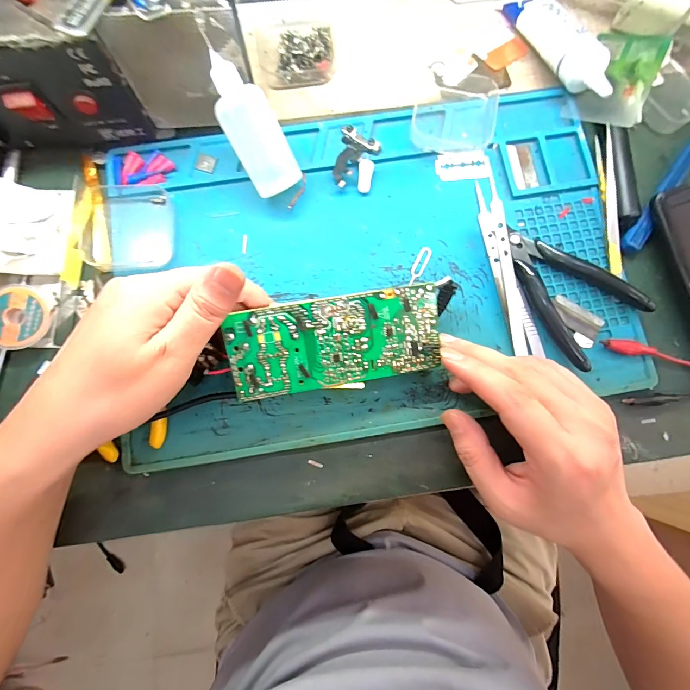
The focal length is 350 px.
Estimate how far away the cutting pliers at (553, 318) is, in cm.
26.0
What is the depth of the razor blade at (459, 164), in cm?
28.2
